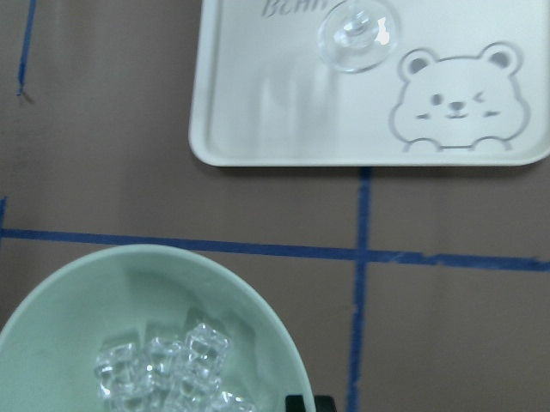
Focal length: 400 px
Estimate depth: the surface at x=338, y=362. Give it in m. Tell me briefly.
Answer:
The surface at x=338, y=362 sits 0.329m from the camera.
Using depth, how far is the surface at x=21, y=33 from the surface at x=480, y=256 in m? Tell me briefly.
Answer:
Measured point to point, the surface at x=21, y=33 and the surface at x=480, y=256 are 0.550m apart.
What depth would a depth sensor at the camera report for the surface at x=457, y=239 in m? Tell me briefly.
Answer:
Measured from the camera, the surface at x=457, y=239 is 0.316m away.
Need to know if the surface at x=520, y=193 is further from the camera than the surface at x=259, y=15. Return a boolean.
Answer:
False
